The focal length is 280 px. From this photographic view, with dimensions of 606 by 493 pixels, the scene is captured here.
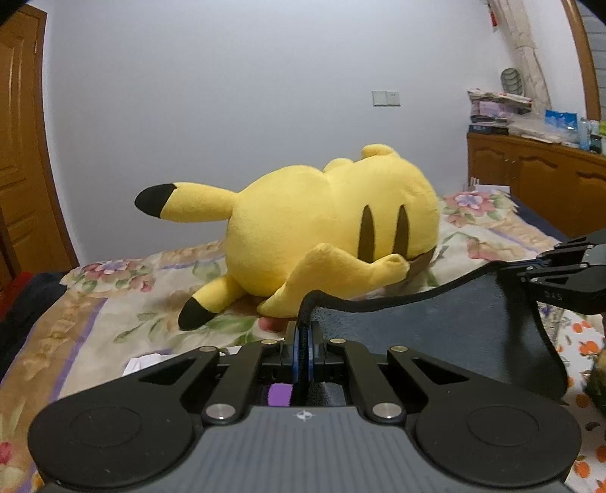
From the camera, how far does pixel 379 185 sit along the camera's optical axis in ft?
1.429

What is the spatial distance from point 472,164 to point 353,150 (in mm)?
840

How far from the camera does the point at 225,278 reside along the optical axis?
1.596 feet

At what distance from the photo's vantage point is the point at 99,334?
0.403 meters

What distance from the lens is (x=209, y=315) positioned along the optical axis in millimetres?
456

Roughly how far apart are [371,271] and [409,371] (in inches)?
12.43

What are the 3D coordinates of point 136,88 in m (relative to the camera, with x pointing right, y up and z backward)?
(-0.879, 0.900, -1.056)

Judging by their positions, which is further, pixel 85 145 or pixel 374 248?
pixel 85 145

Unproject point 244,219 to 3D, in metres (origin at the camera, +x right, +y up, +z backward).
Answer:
(-0.091, 0.063, -0.406)

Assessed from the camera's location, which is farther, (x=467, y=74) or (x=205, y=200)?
(x=467, y=74)

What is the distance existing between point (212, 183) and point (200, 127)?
0.998ft

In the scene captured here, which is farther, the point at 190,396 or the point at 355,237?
the point at 355,237

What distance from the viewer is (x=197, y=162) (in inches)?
51.30

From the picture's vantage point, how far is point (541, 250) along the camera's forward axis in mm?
511

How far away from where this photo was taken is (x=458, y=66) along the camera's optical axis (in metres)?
1.286

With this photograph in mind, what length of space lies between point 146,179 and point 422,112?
5.258 feet

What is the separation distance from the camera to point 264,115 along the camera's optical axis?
1.277 m

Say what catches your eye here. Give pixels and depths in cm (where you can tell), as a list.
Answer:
- towel (446,333): 21.3 cm
- big yellow Pikachu plush (322,231): 40.7 cm
- snack bag (598,371)
- wooden cabinet (538,178): 102.7 cm
